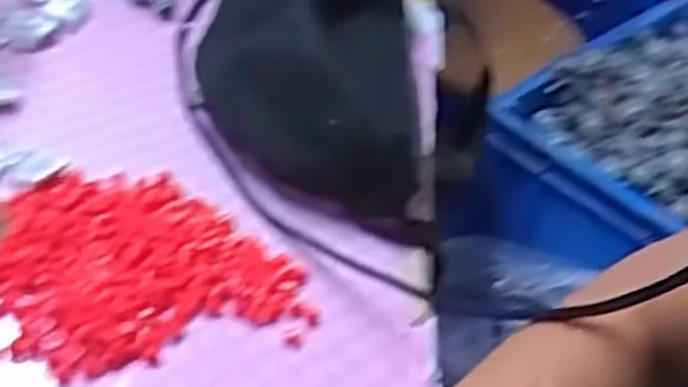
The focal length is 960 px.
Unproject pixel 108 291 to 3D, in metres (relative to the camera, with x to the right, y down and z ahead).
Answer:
(-0.131, 0.054, 0.527)

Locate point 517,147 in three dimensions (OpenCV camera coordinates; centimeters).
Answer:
(18.8, -5.0, 105.4)

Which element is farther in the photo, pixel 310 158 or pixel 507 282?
pixel 507 282

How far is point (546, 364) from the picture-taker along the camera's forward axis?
42.8 centimetres

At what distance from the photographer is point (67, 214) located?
22.19 inches

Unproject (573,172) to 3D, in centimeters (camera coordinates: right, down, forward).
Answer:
(24.0, -2.2, 102.0)

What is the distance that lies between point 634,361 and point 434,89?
1.218 feet

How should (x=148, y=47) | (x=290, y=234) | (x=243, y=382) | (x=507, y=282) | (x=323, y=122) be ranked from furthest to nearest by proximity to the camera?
(x=507, y=282) > (x=148, y=47) > (x=323, y=122) > (x=290, y=234) > (x=243, y=382)

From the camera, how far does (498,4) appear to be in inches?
59.83

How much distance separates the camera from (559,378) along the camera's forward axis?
16.58 inches

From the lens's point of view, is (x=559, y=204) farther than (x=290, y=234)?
Yes

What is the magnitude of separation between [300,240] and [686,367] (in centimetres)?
24.7

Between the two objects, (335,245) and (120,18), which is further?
(120,18)

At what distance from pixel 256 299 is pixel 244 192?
0.302 feet

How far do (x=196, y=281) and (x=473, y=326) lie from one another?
0.521 meters

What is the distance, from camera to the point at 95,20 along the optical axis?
0.734m

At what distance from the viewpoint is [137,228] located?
0.566m

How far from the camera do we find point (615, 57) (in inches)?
45.28

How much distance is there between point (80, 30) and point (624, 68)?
0.660m

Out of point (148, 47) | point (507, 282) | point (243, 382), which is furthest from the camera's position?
point (507, 282)

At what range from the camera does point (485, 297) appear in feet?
3.297

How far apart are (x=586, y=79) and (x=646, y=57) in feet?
0.392

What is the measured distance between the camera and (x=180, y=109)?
0.677 m
